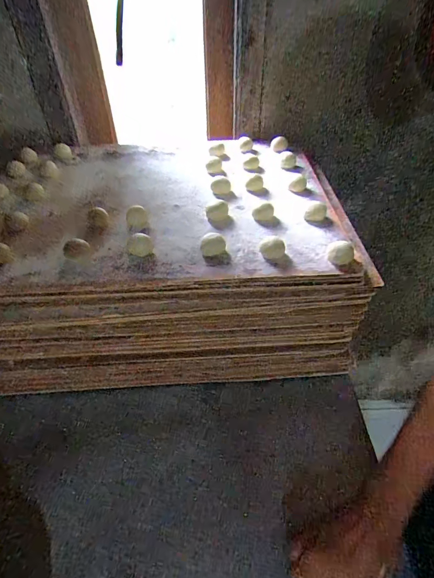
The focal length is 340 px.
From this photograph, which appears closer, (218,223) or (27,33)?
(218,223)

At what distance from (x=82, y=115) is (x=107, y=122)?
58 mm

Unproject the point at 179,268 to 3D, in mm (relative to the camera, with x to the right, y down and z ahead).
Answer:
(-49, -26, 440)

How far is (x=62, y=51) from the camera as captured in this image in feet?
2.118

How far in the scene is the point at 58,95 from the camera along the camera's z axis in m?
0.688

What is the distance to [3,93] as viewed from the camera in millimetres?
652

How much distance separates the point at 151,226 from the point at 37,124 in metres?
0.410

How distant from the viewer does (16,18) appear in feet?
1.978

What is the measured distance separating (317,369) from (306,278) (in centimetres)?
19.3

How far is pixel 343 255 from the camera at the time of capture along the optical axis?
431mm

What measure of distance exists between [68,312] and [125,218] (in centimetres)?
15.7

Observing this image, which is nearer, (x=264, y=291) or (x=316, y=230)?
(x=264, y=291)

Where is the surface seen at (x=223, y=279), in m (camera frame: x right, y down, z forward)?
(0.008, -0.012, 0.425)

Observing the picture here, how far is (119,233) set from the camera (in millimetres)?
489

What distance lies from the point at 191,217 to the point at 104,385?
0.296 metres

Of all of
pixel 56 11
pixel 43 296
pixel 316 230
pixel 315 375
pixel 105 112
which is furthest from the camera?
pixel 105 112

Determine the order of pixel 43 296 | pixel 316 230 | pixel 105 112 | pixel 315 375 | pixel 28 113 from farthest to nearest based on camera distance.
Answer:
1. pixel 105 112
2. pixel 28 113
3. pixel 315 375
4. pixel 316 230
5. pixel 43 296

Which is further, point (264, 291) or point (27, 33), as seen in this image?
point (27, 33)

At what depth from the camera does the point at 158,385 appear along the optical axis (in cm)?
55.2

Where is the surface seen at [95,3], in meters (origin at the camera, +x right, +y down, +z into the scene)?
(-0.255, -0.601, 0.724)

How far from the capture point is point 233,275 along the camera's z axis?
426mm

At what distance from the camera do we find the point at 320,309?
47.1 centimetres

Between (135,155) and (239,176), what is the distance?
0.800 ft
